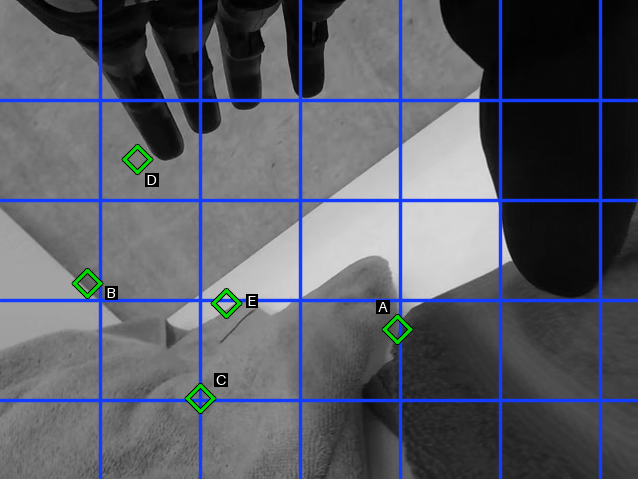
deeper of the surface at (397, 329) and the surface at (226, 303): the surface at (226, 303)
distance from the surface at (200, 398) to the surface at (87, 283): 18.9 inches
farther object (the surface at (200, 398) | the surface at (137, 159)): the surface at (137, 159)
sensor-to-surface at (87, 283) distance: 24.7 inches
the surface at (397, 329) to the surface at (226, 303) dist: 12.7 inches
